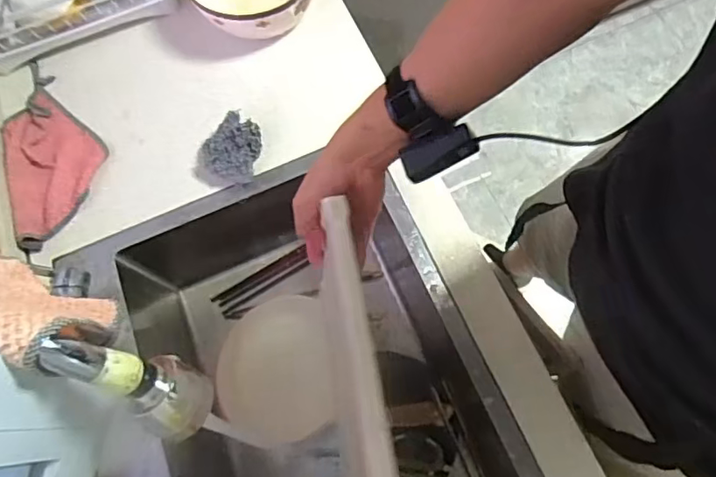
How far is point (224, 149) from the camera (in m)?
0.72
